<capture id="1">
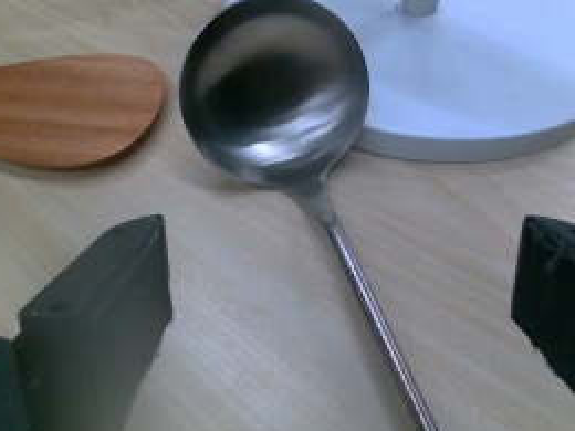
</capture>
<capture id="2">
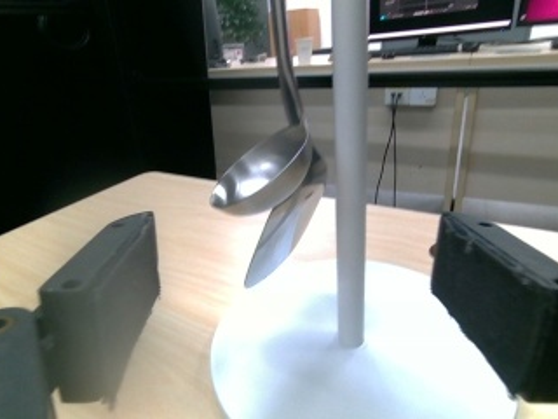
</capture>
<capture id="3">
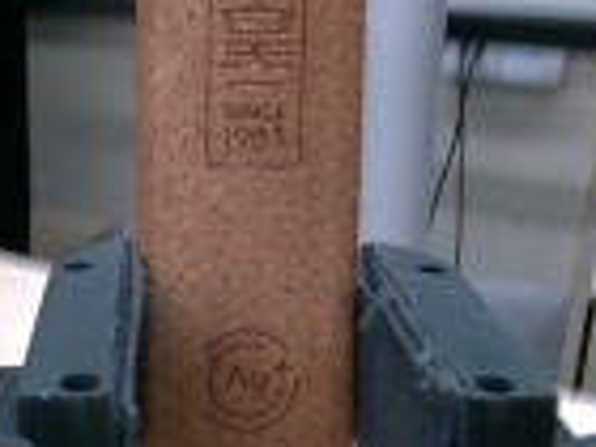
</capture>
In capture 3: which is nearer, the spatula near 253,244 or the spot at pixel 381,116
spatula near 253,244
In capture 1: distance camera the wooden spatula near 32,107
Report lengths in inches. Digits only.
8.3
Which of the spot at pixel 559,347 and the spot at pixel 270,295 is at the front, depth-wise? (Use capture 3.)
spot at pixel 270,295
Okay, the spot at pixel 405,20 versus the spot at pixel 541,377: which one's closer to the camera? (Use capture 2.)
spot at pixel 541,377
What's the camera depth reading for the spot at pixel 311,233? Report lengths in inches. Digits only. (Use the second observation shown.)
17.8
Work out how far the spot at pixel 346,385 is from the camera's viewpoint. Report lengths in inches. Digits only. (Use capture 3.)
3.8
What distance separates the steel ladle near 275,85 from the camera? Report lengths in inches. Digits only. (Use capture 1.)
6.9
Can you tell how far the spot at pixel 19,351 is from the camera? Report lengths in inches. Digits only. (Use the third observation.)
20.8
